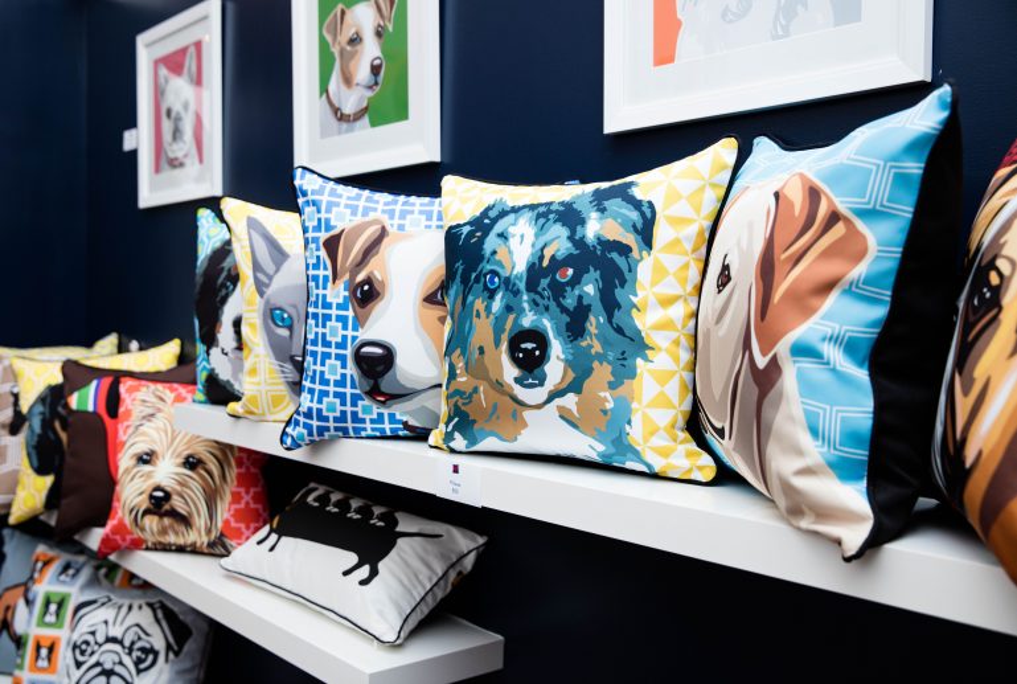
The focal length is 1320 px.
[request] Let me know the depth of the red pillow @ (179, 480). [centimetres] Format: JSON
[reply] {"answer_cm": 280.9}
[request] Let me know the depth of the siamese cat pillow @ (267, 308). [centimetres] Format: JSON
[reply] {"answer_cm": 242.6}
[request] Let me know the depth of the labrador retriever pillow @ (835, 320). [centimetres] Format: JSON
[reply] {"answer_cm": 160.0}
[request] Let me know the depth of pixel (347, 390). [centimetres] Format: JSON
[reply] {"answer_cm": 219.9}
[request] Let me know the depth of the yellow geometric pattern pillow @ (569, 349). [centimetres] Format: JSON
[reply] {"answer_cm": 192.5}
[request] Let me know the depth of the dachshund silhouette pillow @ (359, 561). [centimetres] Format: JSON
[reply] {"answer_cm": 235.1}
